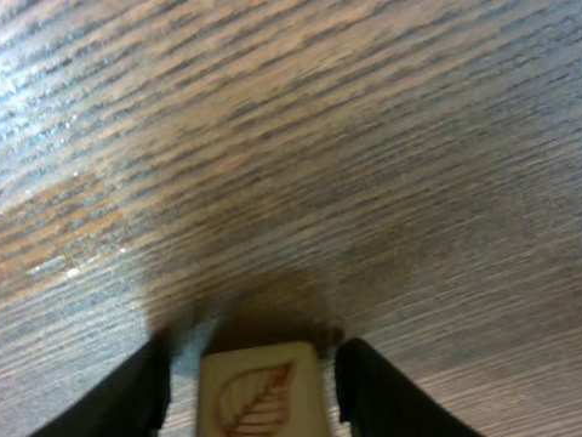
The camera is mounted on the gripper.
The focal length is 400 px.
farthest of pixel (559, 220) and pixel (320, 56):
pixel (559, 220)
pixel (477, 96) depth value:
7.1cm
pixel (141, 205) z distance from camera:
7.3cm
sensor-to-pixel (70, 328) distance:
8.6cm
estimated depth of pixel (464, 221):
8.5cm
